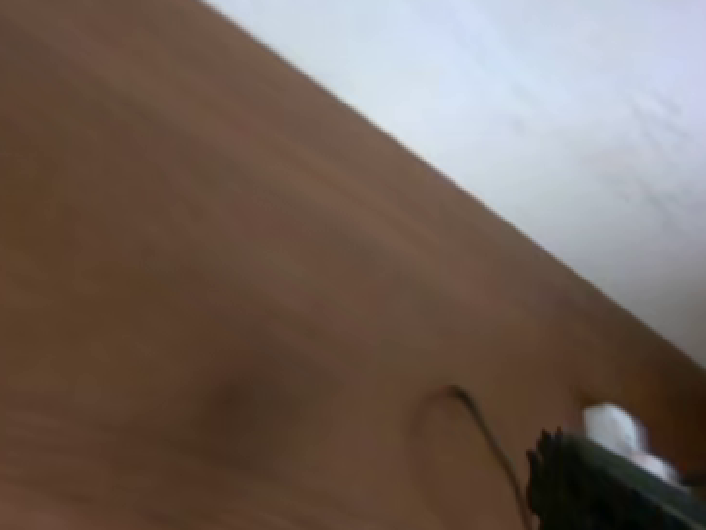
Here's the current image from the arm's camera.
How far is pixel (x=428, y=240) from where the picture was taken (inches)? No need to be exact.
25 in
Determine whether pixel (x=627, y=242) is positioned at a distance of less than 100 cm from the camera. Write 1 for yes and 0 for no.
1
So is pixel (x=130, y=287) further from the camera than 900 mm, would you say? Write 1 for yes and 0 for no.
0
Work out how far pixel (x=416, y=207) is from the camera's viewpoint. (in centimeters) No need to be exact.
65 cm
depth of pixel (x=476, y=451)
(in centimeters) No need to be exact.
56 cm
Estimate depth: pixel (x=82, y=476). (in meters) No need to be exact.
0.32 m
